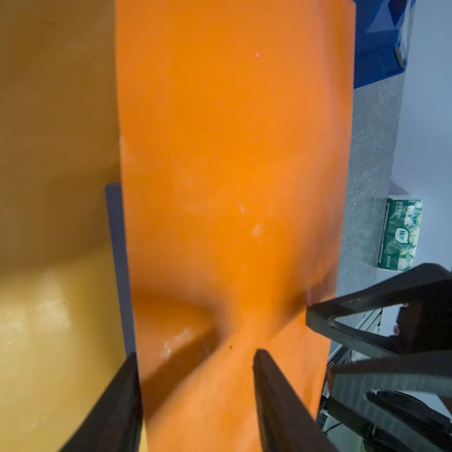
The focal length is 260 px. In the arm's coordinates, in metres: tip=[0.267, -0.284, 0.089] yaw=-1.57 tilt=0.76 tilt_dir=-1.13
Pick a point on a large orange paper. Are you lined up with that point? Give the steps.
Large orange paper: at (235, 72)
Going straight down, the gripper lands at: (189, 367)
Gap right in the picture ≈ 0.016 m
Gap up in the picture ≈ 0.098 m
Picture right, in the arm's axes = (cos(yaw), sin(yaw)) = (cos(-1.57), sin(-1.57)) = (0.001, -1.000)
Picture up, in the arm's axes = (-sin(yaw), cos(yaw)) = (1.000, 0.001)
Move = gap right · picture right + gap up · picture up = 0.016 · (0.001, -1.000) + 0.098 · (1.000, 0.001) = (0.098, -0.016) m
Goal = tip + move = (0.267, -0.284) + (0.098, -0.016) = (0.365, -0.300) m
Length of the move = √(0.098² + (-0.016)²) = 0.099 m
Lined up (within 0.02 m)? 0.099 ≥ 0.02, so no
